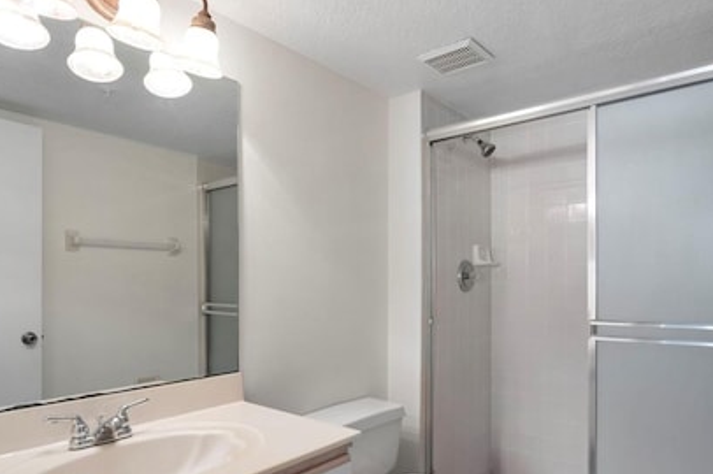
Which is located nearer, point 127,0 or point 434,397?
point 127,0

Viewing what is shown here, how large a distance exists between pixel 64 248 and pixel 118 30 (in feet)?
2.05

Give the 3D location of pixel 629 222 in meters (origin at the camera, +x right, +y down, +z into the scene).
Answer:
(1.02, -0.05, 1.78)

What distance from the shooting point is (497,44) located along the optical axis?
1997 mm

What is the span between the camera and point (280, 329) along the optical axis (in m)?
1.84

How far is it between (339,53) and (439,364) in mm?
1511

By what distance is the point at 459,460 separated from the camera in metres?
2.44

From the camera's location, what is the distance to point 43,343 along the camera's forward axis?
1281mm

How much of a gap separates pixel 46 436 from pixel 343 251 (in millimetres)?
1309

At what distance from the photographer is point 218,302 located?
5.50ft

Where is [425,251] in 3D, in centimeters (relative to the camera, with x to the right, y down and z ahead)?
(34, 9, 234)

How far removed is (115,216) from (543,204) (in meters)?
2.21

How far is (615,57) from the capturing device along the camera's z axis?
2096 mm

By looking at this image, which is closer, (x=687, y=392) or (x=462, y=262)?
(x=687, y=392)

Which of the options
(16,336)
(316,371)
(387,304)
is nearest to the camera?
(16,336)

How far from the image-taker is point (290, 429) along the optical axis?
51.9 inches

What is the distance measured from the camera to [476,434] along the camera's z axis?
263 cm

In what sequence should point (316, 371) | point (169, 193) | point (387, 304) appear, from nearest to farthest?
point (169, 193) → point (316, 371) → point (387, 304)

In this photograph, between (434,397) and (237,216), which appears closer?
(237,216)

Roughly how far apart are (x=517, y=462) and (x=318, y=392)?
1.48 meters

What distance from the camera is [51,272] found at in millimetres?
1322

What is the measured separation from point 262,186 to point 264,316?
496mm

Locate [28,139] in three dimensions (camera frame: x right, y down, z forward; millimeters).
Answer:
(-888, -256, 1319)
